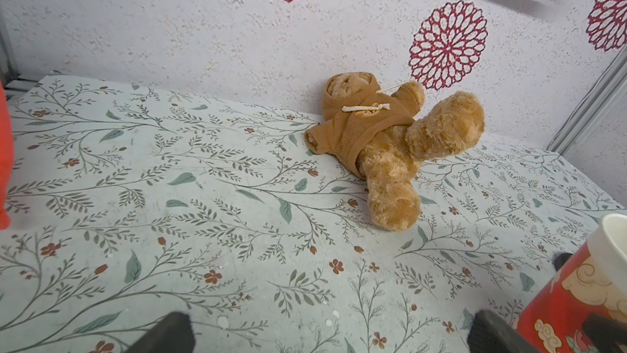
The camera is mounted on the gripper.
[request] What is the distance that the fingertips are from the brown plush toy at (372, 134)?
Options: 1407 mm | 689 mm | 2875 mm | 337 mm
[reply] 337 mm
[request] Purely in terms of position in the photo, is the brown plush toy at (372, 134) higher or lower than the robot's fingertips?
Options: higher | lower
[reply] higher
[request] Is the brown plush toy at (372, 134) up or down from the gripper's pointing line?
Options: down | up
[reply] down
